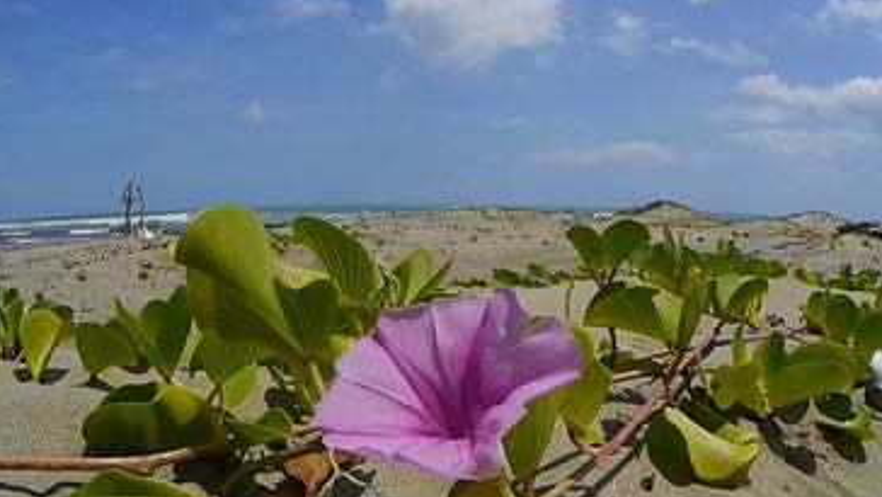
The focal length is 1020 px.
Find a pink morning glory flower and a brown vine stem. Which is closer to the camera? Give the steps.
Pink morning glory flower: at (444, 384), depth: about 23.3 cm
Brown vine stem: at (61, 461), depth: about 29.2 cm
Comparison: 23.3 < 29.2
Answer: pink morning glory flower
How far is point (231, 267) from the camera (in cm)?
26.6
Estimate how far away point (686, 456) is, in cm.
34.5
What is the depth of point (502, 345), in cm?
22.7
